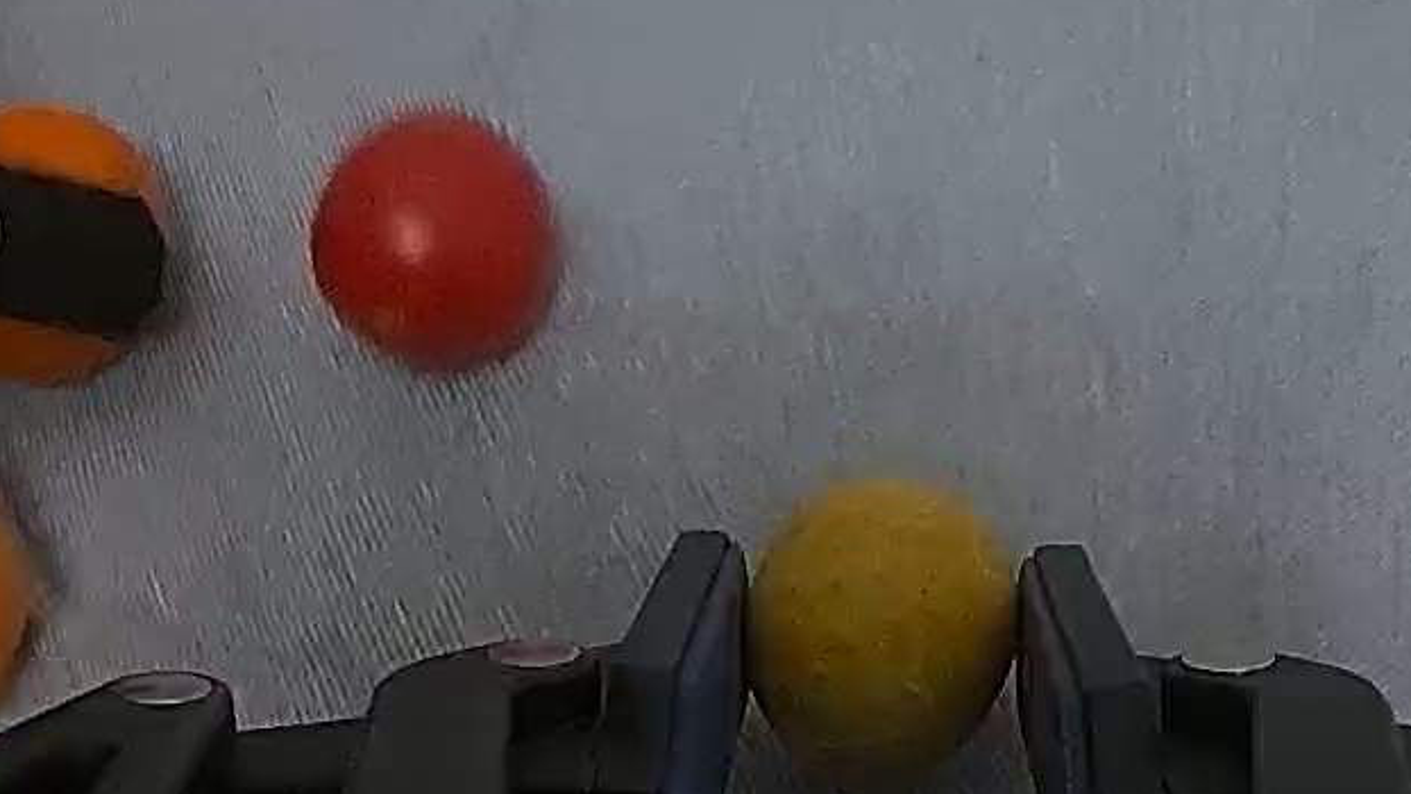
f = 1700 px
Question: Suppose the red fruit at (432, 239) and a cup placed at the exact middle of the image trade positions. Which way does the red fruit at (432, 239) travel, left or right?
(A) left
(B) right
Answer: (B)

Question: Moving a pointer leftward across the image, is the red fruit at (432, 239) reached after the small yellow fruit at (881, 652)?
(A) yes
(B) no
Answer: (A)

